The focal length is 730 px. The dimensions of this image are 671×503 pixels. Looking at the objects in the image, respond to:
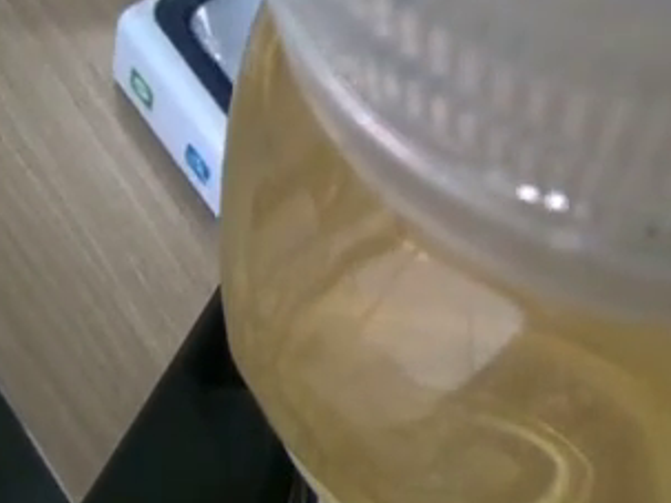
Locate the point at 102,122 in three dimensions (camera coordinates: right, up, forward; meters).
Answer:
(-0.107, 0.062, 0.363)

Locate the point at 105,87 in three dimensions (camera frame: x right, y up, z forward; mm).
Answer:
(-108, 80, 369)

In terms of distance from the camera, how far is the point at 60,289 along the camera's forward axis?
1.095 ft

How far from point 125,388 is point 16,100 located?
0.467 feet

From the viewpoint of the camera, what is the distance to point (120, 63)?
337 mm

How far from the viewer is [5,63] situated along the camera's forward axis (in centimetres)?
36.2

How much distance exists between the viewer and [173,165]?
363mm

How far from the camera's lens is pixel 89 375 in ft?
1.069

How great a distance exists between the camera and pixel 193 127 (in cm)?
31.5

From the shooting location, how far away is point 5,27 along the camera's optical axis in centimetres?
36.7

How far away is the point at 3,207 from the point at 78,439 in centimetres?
10.5

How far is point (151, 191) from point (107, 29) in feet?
0.294

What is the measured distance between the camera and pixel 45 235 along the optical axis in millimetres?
340

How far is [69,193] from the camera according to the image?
34.9cm

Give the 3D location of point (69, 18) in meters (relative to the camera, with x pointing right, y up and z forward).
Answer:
(-0.128, 0.115, 0.377)
